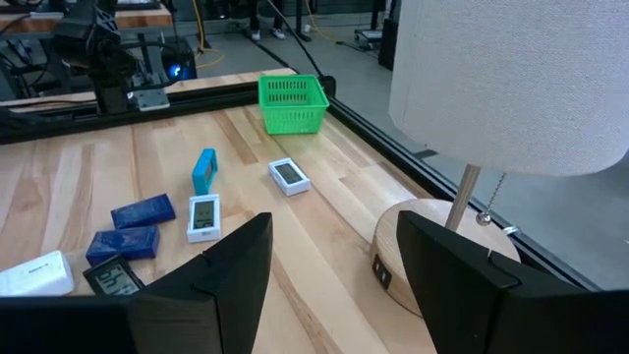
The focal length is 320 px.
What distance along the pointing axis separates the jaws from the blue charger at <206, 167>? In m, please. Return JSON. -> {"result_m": 0.294}
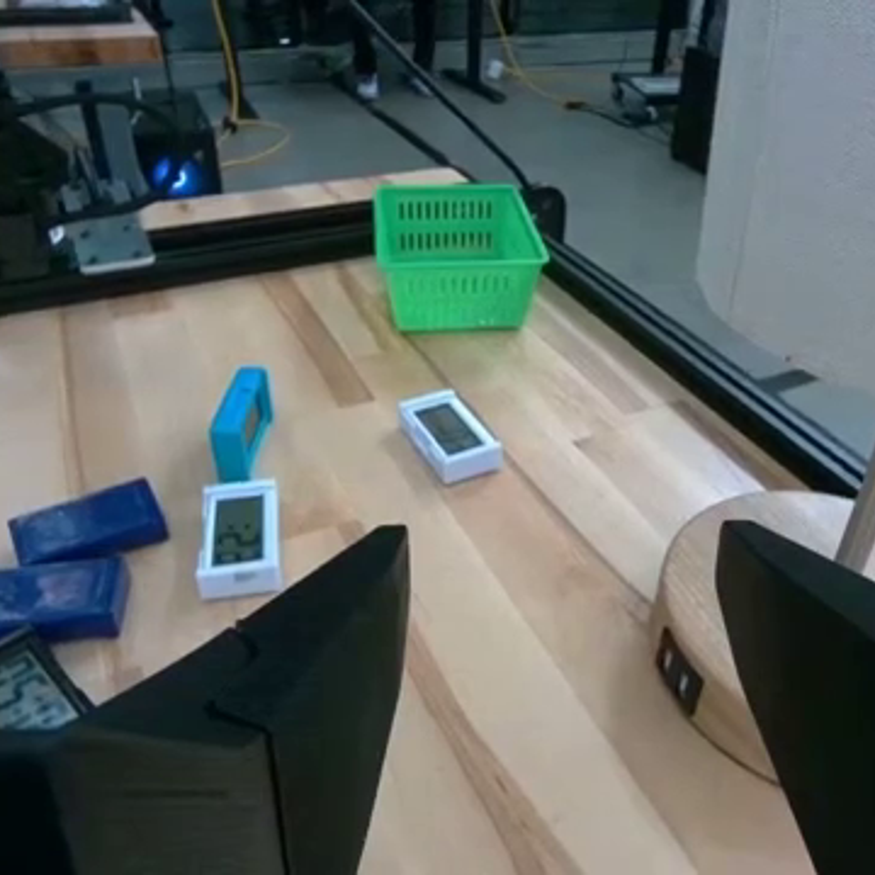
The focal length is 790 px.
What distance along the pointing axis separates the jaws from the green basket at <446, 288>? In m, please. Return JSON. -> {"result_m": 0.435}
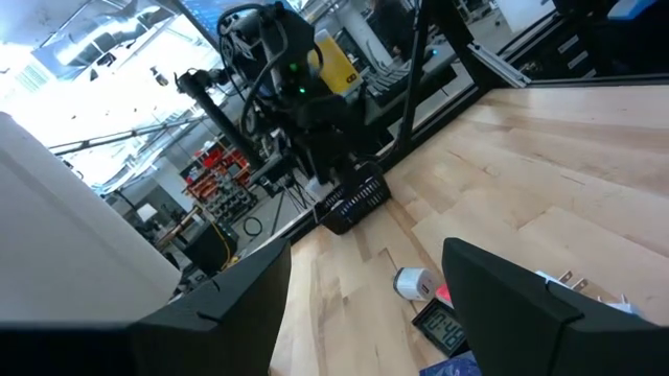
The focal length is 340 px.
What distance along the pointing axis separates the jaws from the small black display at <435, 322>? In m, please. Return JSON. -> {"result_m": 0.149}
